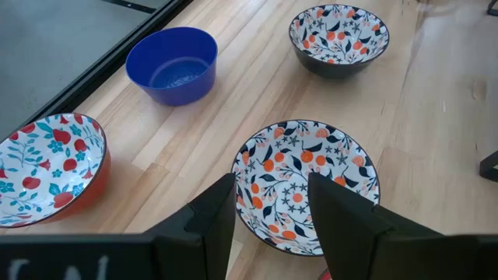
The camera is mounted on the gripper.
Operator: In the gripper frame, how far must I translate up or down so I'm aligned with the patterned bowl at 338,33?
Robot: 3.1 inches up
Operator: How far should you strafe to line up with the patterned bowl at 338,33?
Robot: 4.4 inches to the right
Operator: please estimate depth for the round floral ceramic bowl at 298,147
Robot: 10.0 inches
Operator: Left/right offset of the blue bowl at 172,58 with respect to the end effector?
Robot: 5.1 inches to the left
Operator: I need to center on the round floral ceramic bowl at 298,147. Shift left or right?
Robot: right
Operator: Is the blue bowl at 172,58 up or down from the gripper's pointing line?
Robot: up
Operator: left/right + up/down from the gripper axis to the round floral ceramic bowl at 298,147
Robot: 1.5 inches to the right, 1.4 inches down
